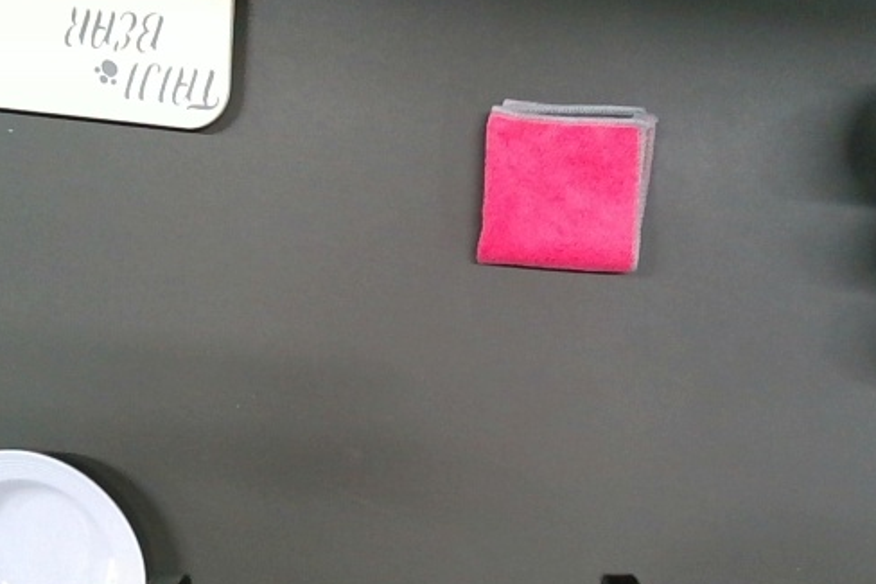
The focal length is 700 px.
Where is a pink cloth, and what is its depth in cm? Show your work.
Pixel: (569, 166)
Edge pixels: (560, 269), (572, 106)
Span in pixels = √((572 − 560)² + (269 − 106)²) = 163 px
Physical span ≈ 12.1 cm
Distance = focal length × physical span / span in pixels = 700 × 12.1 / 163 = 52.0 cm
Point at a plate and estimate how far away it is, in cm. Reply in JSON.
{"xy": [31, 552], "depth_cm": 65.8}
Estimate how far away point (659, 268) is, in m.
0.54
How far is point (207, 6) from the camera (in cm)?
54.0
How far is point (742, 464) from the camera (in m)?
0.56
